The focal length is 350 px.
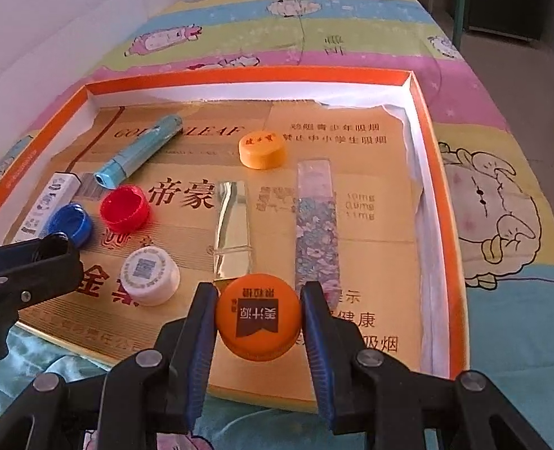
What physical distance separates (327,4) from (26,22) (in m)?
0.435

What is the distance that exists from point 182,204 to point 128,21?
49.7cm

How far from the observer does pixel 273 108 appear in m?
0.260

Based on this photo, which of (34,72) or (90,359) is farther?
(34,72)

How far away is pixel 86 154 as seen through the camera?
0.807 feet

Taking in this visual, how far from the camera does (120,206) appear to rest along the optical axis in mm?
196

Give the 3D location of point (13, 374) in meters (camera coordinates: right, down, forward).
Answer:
(-0.145, 0.088, 0.138)

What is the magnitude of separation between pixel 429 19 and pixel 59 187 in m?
0.493

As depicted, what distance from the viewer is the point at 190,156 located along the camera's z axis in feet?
0.750

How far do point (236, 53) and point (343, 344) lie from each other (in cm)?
34.7

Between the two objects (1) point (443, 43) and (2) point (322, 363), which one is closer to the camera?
(2) point (322, 363)

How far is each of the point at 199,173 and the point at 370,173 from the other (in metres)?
0.107

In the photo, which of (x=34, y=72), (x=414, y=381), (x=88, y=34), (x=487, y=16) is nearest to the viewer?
(x=414, y=381)

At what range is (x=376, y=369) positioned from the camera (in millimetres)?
74

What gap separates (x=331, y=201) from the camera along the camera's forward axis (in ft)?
0.547

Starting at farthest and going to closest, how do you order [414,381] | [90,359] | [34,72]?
[34,72]
[90,359]
[414,381]

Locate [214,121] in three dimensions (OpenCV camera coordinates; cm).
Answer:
(-4.8, -8.0, 25.8)

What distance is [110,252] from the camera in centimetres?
18.5

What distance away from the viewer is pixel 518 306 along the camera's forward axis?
0.141m

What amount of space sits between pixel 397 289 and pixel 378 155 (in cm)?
9.4

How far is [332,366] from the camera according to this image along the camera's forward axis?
0.077 m

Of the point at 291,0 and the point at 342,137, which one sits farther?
the point at 291,0

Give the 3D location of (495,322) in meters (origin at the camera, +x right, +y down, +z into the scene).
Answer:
(0.106, 0.049, 0.139)
